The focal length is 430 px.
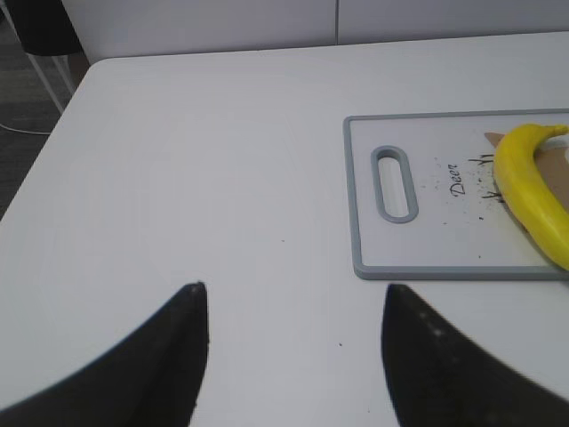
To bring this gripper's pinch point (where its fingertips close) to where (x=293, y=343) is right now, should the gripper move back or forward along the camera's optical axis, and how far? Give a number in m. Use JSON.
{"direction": "forward", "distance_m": 0.238}

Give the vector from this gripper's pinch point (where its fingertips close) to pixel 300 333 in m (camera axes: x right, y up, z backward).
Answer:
(0.010, -0.078, -0.244)

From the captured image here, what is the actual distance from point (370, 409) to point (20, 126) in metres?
1.846

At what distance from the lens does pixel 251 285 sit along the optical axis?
398mm

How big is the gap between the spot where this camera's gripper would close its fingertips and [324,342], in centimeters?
25.3

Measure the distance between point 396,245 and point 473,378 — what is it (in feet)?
1.125

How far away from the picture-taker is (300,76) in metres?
0.620

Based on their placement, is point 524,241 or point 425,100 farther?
point 425,100

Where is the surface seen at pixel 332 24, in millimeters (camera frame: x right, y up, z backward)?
(70, 264, -660)

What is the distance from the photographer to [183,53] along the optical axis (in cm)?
69.3

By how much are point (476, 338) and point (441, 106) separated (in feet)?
1.004

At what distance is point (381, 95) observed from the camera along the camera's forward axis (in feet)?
1.885

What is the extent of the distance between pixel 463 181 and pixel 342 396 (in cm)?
25.3

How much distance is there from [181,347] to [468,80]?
58.7 centimetres

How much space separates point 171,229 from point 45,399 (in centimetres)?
39.0

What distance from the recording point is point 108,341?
37.2 centimetres

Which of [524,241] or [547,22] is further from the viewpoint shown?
[547,22]

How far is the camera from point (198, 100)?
1.963ft

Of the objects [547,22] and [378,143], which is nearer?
[378,143]

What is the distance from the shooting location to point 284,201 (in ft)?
1.518

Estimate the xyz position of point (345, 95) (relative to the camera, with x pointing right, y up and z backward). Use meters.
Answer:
(0.078, 0.139, -0.582)

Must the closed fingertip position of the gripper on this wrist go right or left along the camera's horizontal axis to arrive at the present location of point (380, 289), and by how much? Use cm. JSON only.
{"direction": "right", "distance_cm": 8.0}

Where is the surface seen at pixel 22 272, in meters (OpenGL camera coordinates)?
(-0.255, -0.070, -0.426)

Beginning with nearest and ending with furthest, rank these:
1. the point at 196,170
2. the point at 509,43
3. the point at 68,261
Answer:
the point at 68,261
the point at 196,170
the point at 509,43

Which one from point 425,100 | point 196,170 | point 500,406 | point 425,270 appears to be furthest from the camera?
point 425,100

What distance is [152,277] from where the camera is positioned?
0.411 meters

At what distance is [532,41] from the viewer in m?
0.636
